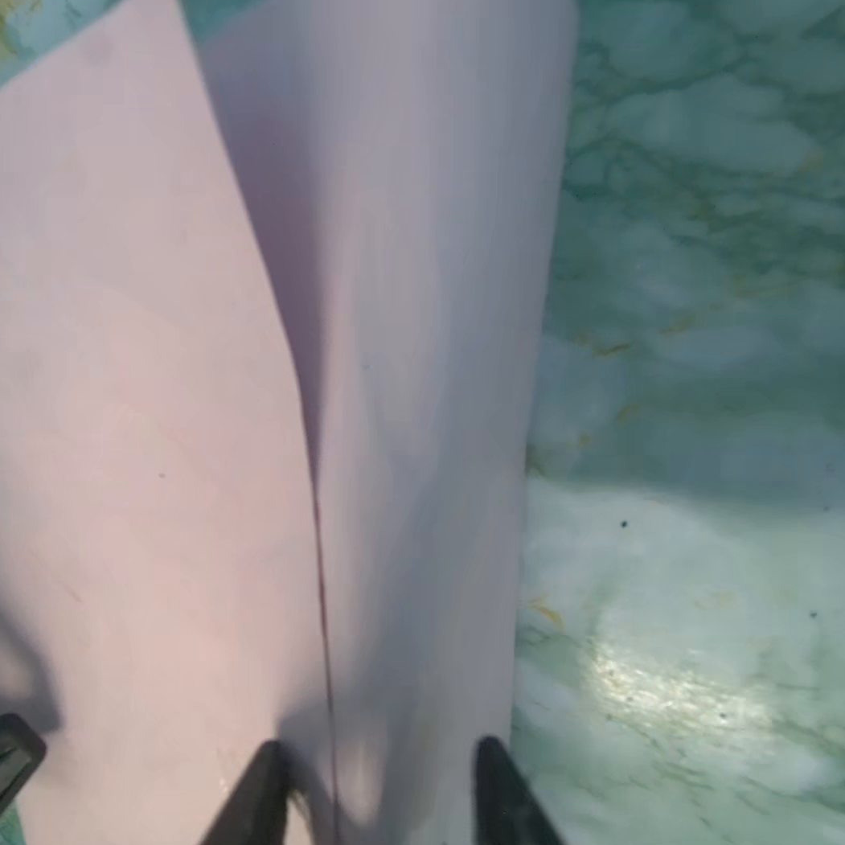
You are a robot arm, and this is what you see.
To center the gripper on the creased pale-pink paper sheet seen at (230,268), go left or right?
left
By how much should the gripper move forward to bring its tips level with the creased pale-pink paper sheet seen at (230,268), in inches?
about 0.5 in
